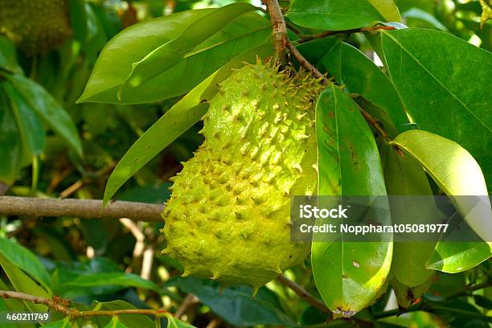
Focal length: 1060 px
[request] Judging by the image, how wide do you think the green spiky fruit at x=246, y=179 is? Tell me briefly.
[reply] Something like 97 mm.
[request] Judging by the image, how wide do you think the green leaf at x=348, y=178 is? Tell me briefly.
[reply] Something like 48 mm.
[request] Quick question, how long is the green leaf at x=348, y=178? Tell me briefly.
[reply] 155 mm end to end.
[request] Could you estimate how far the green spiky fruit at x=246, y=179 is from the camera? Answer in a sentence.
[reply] It's roughly 779 mm from the lens.
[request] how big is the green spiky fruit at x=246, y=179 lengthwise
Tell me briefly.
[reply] Estimated 161 mm.
